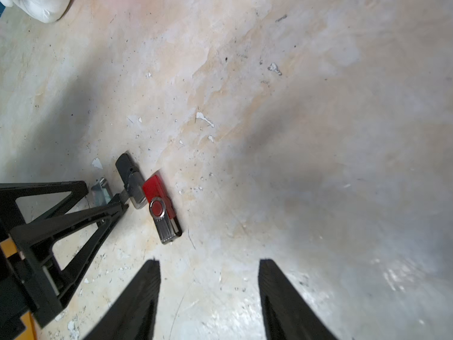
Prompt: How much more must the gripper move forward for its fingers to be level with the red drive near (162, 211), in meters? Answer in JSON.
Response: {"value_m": 0.072}

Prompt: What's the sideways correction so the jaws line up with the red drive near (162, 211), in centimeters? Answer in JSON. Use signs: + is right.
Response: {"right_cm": -3.6}

